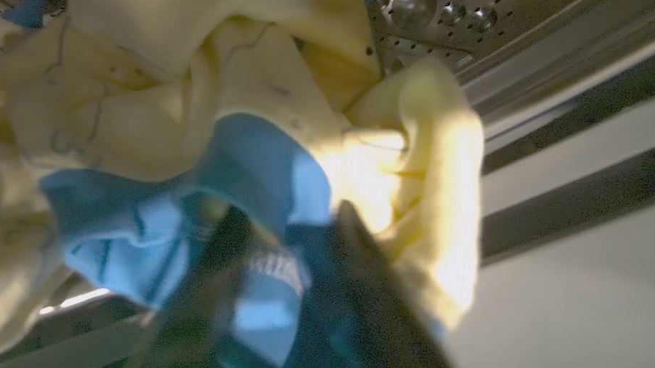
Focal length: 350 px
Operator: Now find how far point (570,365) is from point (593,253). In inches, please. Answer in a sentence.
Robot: A straight line from point (593,253) to point (570,365) would be 6.1 inches long.
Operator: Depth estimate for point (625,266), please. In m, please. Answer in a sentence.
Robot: From the viewpoint of this photo, point (625,266) is 0.526 metres away.
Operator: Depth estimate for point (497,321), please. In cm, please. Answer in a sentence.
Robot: The camera is separated from point (497,321) by 46.7 centimetres.
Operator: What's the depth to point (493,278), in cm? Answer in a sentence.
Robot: The depth of point (493,278) is 48.4 centimetres.
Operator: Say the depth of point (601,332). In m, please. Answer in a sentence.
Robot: Seen from the camera, point (601,332) lies at a depth of 0.487 metres.
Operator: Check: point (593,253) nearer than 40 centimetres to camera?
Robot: No
